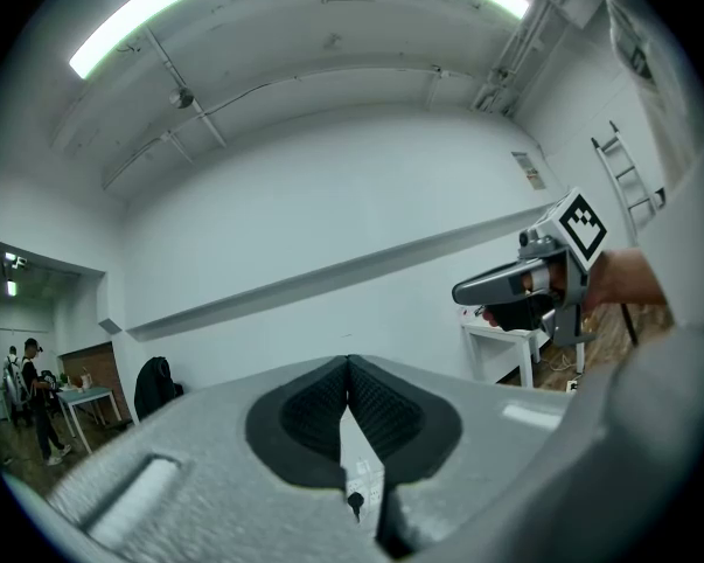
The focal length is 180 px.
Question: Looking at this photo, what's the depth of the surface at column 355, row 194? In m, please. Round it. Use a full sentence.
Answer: From where the picture was taken, the surface at column 355, row 194 is about 1.2 metres away.

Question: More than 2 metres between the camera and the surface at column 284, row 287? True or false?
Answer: false

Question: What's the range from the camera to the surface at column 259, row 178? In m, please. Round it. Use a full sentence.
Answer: The distance between the lens and the surface at column 259, row 178 is 1.2 metres.

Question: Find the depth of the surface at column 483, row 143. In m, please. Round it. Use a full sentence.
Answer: The z-distance from the camera to the surface at column 483, row 143 is 1.4 metres.

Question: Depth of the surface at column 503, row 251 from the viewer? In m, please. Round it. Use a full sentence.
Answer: From the lens, the surface at column 503, row 251 is about 1.4 metres away.

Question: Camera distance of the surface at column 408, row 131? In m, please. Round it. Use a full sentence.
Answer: Along the camera's viewing axis, the surface at column 408, row 131 is 1.3 metres out.

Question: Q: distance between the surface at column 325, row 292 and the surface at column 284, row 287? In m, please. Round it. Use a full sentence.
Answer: The real-world distance between the surface at column 325, row 292 and the surface at column 284, row 287 is approximately 0.3 metres.

